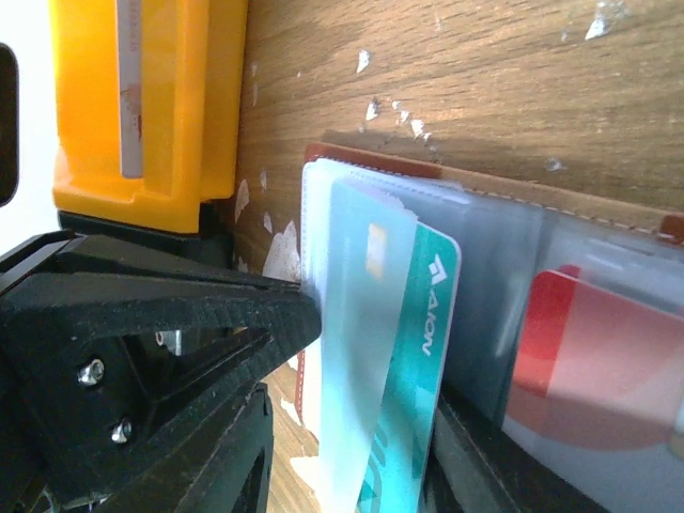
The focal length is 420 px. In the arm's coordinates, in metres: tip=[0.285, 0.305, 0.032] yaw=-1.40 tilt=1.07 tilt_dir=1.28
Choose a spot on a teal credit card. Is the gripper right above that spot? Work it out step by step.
Teal credit card: at (400, 448)
Going straight down, the gripper lands at: (372, 395)
Gap right in the picture ~ 0.012 m
Gap up in the picture ~ -0.008 m
Picture right, in the arm's axes = (cos(yaw), sin(yaw)) = (cos(-1.40), sin(-1.40)) = (0.170, -0.985)
Picture up, in the arm's axes = (-sin(yaw), cos(yaw)) = (0.985, 0.170)
Move = gap right * picture right + gap up * picture up = 0.012 * (0.170, -0.985) + (-0.008) * (0.985, 0.170) = (-0.006, -0.013) m
New position = tip + move = (0.285, 0.305) + (-0.006, -0.013) = (0.279, 0.292) m
Distance to move = sqrt((-0.006)**2 + (-0.013)**2) = 0.014 m
Lined up (within 0.02 m)? 0.014 < 0.02, so yes
